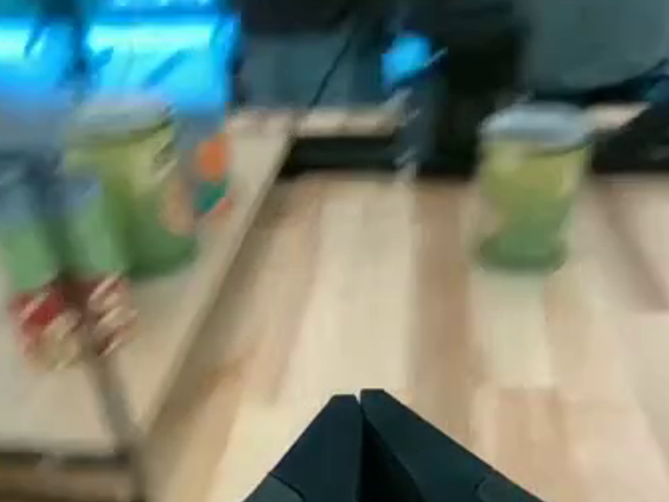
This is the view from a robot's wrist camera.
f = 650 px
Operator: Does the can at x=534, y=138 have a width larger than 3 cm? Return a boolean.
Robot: true
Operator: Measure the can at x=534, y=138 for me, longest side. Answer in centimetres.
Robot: about 11.4 cm
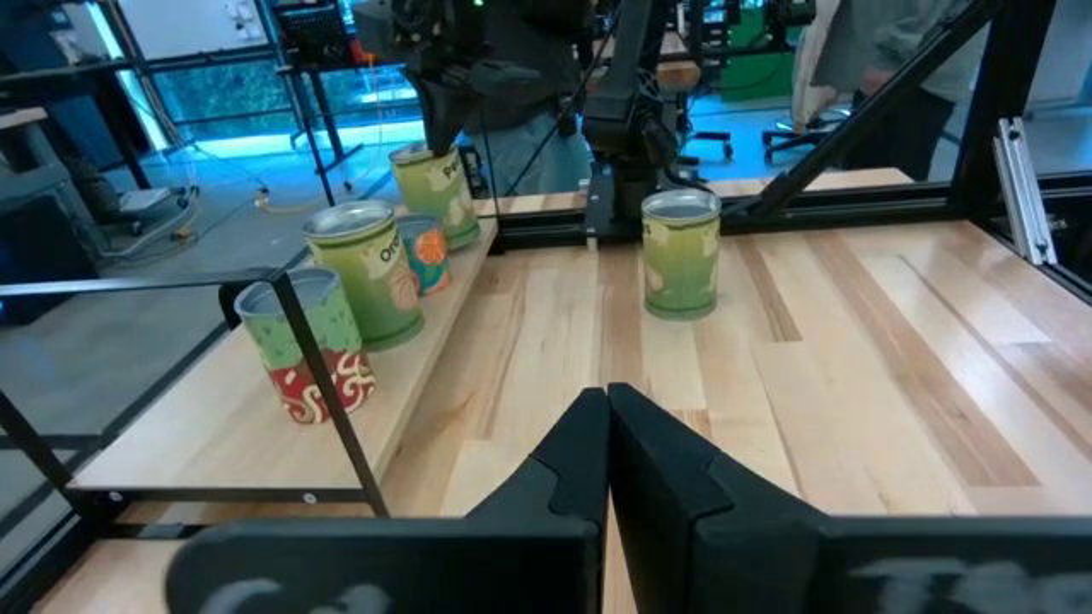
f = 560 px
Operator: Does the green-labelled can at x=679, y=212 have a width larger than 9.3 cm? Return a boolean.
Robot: false
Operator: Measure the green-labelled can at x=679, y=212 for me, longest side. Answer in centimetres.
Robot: about 11.5 cm
